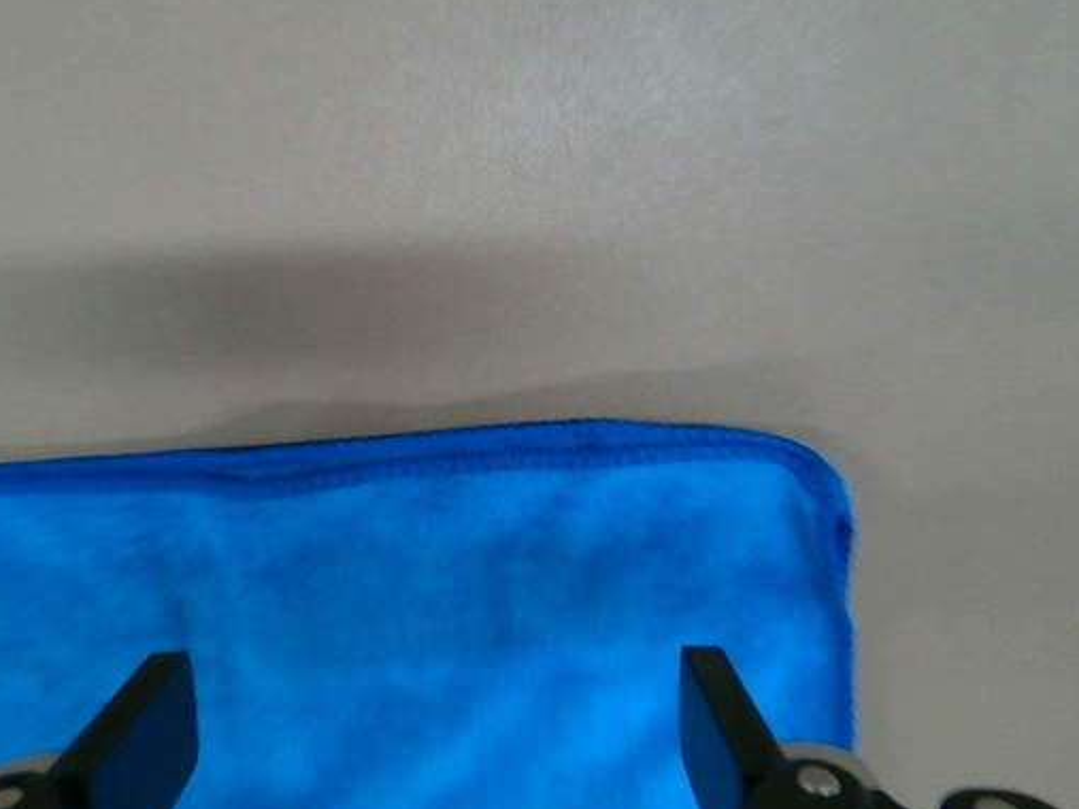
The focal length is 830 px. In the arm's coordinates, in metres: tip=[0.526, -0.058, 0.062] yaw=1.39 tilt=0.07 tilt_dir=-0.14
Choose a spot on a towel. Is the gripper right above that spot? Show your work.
Towel: at (433, 626)
Where the gripper would land: (449, 545)
Gap right in the picture ≈ -0.006 m
Gap up in the picture ≈ -0.023 m
Picture right, in the arm's axes = (cos(yaw), sin(yaw)) = (cos(1.39), sin(1.39)) = (0.180, 0.984)
Picture up, in the arm's axes = (-sin(yaw), cos(yaw)) = (-0.984, 0.180)
Move = gap right × picture right + gap up × picture up = -0.006 × (0.180, 0.984) + (-0.023) × (-0.984, 0.180) = (0.022, -0.010) m
Goal = tip + move = (0.526, -0.058) + (0.022, -0.010) = (0.548, -0.068) m
Distance to move = √(0.022² + (-0.010)²) = 0.024 m
Lined up (within 0.02 m)? 0.024 ≥ 0.02, so no
